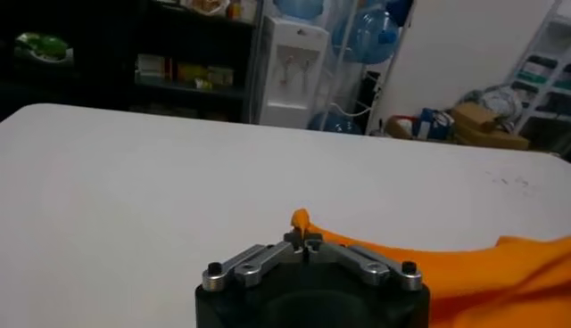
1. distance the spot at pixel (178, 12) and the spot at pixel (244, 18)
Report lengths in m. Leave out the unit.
0.31
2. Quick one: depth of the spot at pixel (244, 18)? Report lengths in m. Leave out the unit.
1.45
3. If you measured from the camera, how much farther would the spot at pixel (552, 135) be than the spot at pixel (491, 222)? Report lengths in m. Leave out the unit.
1.91
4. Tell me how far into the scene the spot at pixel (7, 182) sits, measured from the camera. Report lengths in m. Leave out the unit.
0.31
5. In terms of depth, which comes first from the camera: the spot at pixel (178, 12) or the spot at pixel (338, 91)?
spot at pixel (178, 12)
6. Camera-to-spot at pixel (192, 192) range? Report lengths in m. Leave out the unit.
0.36
